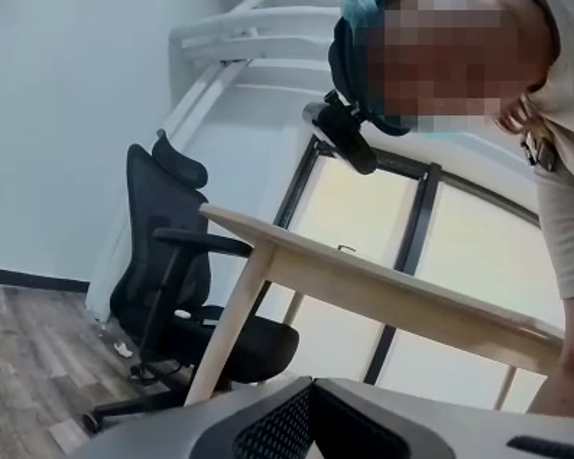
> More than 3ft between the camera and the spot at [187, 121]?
yes
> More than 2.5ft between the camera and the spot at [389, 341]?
yes
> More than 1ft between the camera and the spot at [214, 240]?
yes
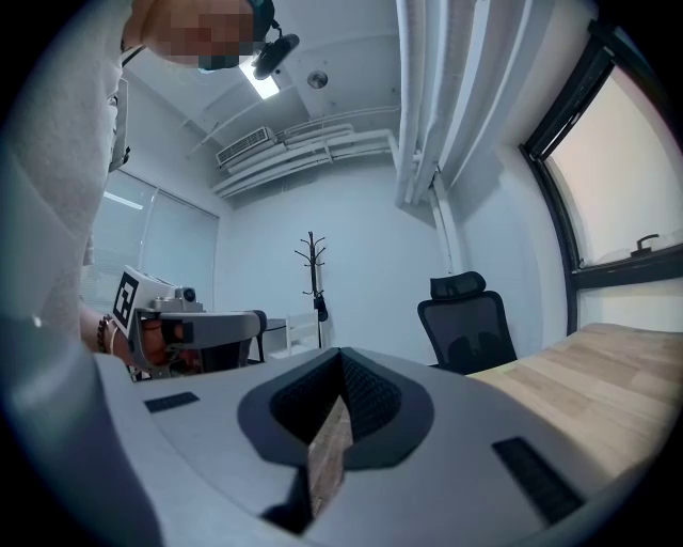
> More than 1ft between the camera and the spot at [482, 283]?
yes
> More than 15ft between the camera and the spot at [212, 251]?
no
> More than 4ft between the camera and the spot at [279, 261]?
yes
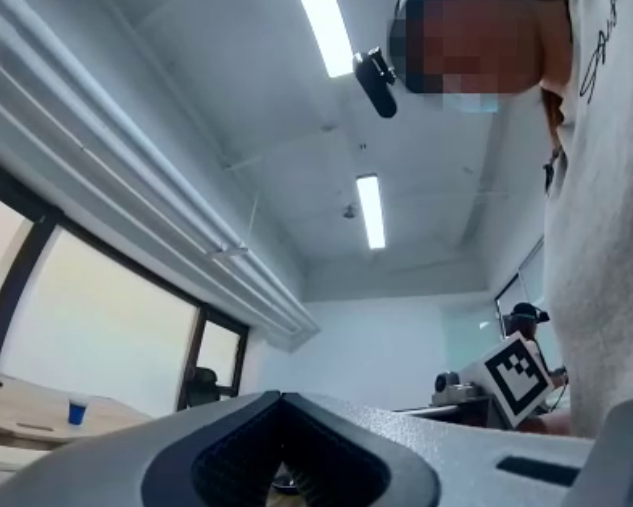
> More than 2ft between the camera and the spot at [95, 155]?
yes
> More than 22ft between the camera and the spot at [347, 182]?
no
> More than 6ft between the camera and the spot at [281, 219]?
yes
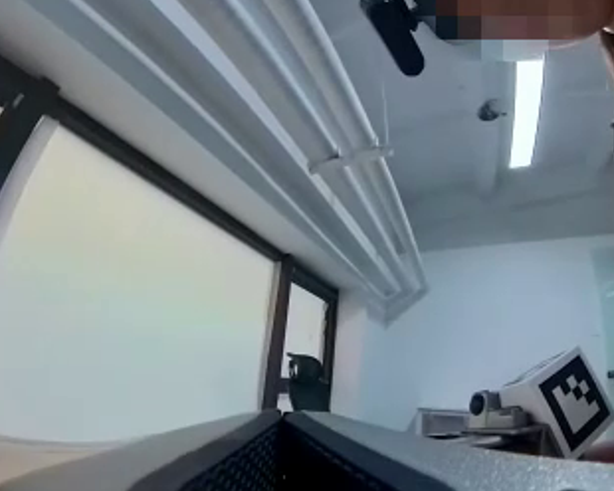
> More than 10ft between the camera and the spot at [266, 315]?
no
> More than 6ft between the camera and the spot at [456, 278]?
yes
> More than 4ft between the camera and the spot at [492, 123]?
yes
